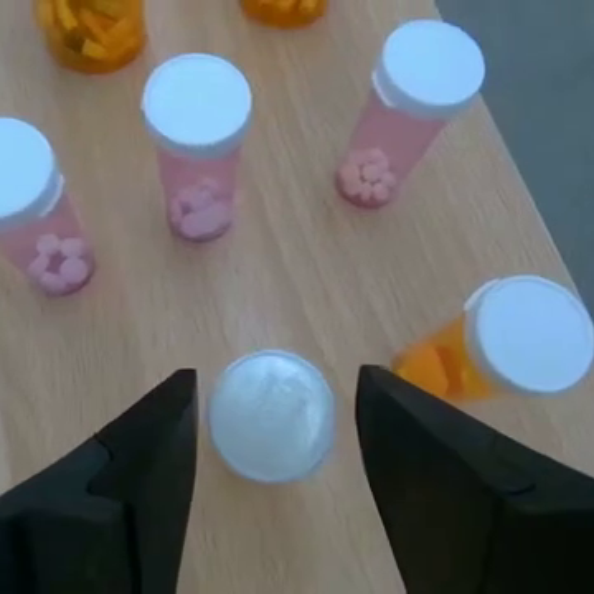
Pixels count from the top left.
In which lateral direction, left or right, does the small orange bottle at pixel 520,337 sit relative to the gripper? right
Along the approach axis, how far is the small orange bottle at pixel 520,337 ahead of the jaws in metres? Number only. 0.007
